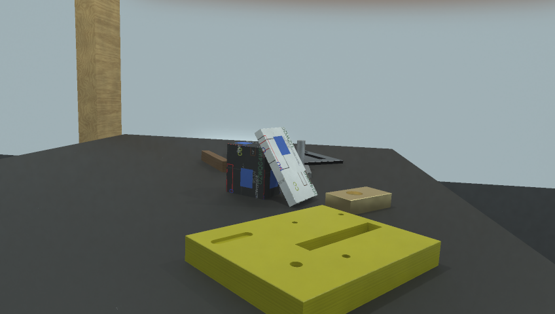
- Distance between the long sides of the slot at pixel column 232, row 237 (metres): 0.012 metres
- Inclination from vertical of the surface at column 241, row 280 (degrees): 0°
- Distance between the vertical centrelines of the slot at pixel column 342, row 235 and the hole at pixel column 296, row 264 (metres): 0.095 metres
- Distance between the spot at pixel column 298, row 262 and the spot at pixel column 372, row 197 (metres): 0.294 metres
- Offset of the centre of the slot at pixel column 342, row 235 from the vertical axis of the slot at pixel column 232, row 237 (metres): 0.115 metres
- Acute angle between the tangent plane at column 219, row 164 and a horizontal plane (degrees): 89°
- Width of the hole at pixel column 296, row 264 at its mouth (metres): 0.011 metres
